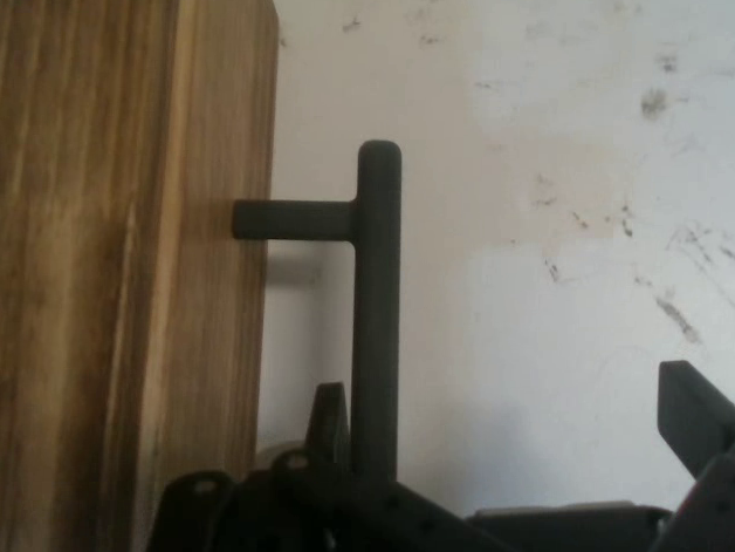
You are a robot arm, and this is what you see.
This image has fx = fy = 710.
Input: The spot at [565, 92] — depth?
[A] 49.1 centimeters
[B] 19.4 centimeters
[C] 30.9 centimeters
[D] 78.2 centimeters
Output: [C]
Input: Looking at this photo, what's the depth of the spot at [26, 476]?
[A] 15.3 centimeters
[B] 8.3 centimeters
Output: [A]
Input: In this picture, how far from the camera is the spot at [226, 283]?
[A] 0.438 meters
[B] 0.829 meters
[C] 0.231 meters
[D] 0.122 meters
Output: [C]
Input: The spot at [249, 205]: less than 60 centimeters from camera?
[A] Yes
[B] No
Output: [A]
